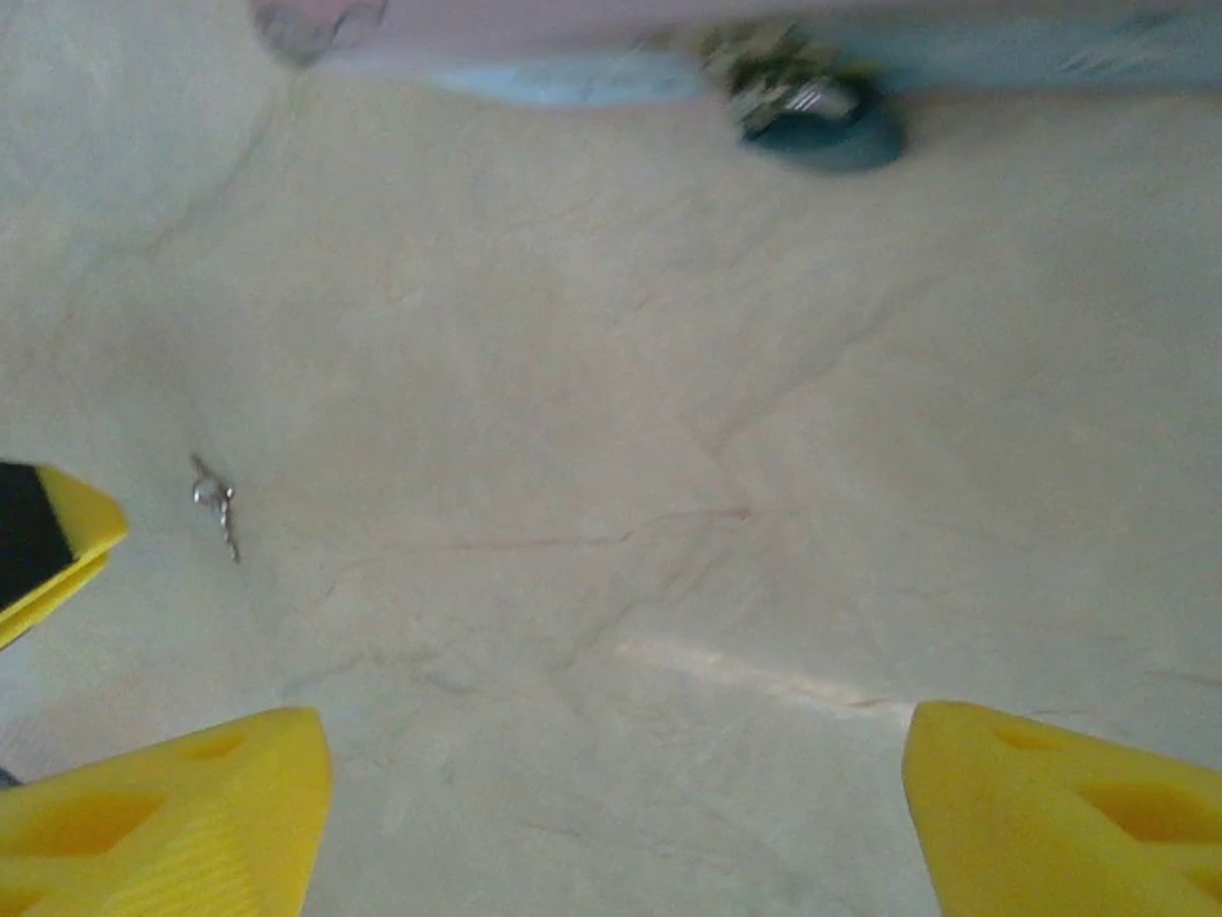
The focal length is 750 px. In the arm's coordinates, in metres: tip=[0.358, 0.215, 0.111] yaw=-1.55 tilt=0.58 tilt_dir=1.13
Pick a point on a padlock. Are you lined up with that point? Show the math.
Padlock: at (825, 128)
Spot straight below the gripper: (825, 532)
Gap right in the picture ≈ 0.006 m
Gap up in the picture ≈ 0.083 m
Picture right, in the arm's axes = (cos(yaw), sin(yaw)) = (cos(-1.55), sin(-1.55)) = (0.021, -1.000)
Picture up, in the arm's axes = (-sin(yaw), cos(yaw)) = (1.000, 0.021)
Move = gap right · picture right + gap up · picture up = 0.006 · (0.021, -1.000) + 0.083 · (1.000, 0.021) = (0.083, -0.004) m
Goal = tip + move = (0.358, 0.215) + (0.083, -0.004) = (0.441, 0.211) m
Distance to move = √(0.083² + (-0.004)²) = 0.083 m
Lined up (within 0.02 m)? 0.083 ≥ 0.02, so no
